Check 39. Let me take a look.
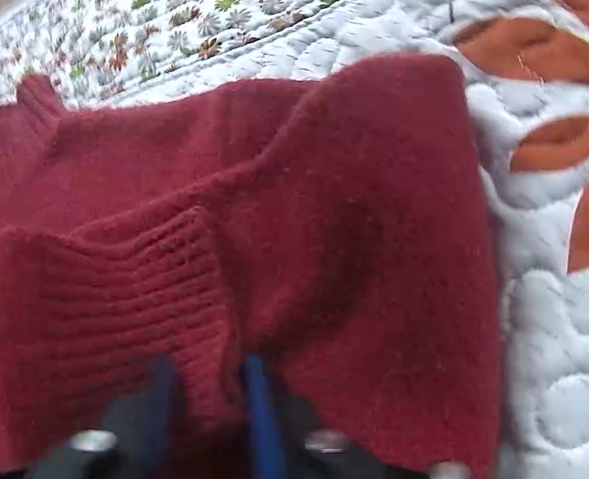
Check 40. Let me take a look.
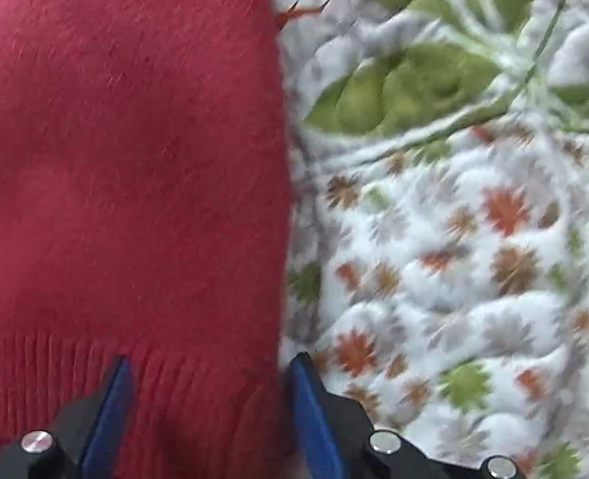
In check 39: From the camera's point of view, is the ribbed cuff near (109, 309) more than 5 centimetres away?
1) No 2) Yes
2) Yes
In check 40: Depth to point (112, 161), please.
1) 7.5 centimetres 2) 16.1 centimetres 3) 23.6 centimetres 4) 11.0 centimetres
2) 16.1 centimetres
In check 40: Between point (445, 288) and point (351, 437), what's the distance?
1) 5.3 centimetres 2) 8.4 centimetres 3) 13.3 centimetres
1) 5.3 centimetres
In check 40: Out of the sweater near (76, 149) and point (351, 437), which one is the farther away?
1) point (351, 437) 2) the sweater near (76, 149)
2) the sweater near (76, 149)
